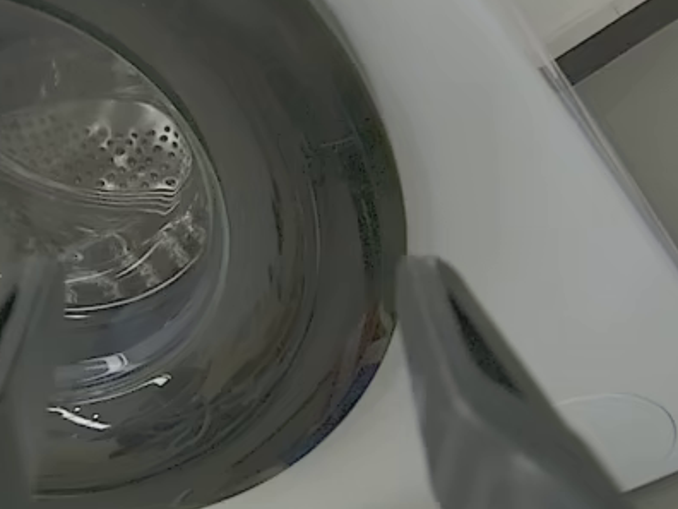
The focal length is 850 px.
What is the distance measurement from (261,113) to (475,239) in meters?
0.159

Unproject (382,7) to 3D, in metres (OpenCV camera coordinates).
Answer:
(0.020, -0.122, 0.423)

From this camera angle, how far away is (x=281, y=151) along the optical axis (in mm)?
435

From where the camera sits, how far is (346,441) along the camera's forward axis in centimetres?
61.2

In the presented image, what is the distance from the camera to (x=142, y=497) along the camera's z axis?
0.591 metres

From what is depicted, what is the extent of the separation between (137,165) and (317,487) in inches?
11.10

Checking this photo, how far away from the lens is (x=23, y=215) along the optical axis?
1.759 ft

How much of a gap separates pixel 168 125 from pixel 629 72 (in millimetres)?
726

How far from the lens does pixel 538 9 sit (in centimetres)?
106.6

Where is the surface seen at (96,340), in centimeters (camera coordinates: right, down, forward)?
(-17.2, 6.0, 58.2)

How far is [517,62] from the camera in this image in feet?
1.460

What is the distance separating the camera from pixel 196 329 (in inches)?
21.43

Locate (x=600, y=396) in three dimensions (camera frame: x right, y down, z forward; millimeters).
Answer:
(170, 94, 595)

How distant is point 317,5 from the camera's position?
0.385 metres

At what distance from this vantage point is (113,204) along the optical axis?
0.539m

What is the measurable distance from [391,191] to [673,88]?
66.2 cm
